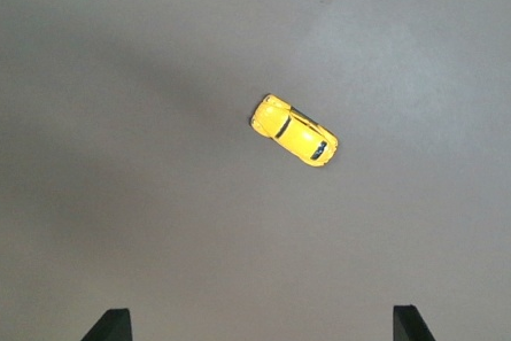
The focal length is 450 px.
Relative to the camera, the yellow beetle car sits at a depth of 50 cm.
